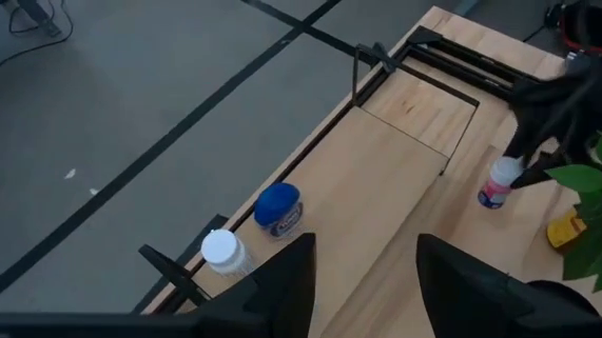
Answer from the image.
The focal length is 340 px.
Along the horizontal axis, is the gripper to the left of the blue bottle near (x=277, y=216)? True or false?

false

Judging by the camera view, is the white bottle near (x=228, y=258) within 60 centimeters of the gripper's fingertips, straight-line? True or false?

true

